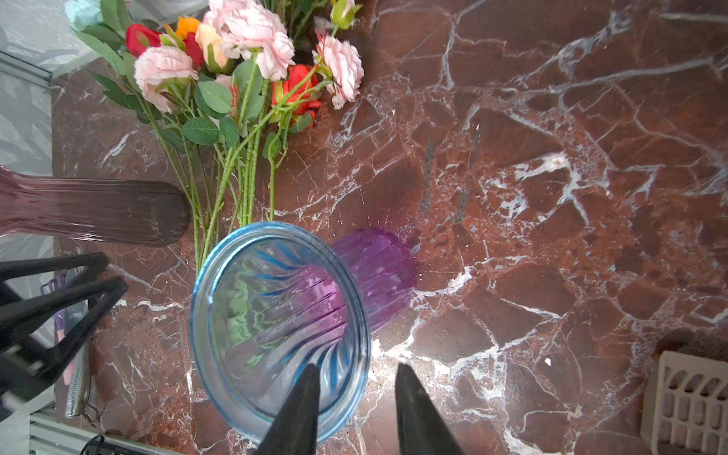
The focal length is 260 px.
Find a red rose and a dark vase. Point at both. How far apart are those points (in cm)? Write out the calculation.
Red rose: at (142, 38), depth ≈ 33.9 cm
Dark vase: at (135, 212), depth ≈ 36.4 cm
Gap across the image ≈ 21.6 cm
Depth gap = 36.4 - 33.9 = 2.5 cm
Total distance = √(gap across the image² + depth gap²) = √(21.6² + 2.5²) = 21.7 cm
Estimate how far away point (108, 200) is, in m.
0.339
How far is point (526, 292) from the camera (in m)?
0.279
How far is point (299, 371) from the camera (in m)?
0.144
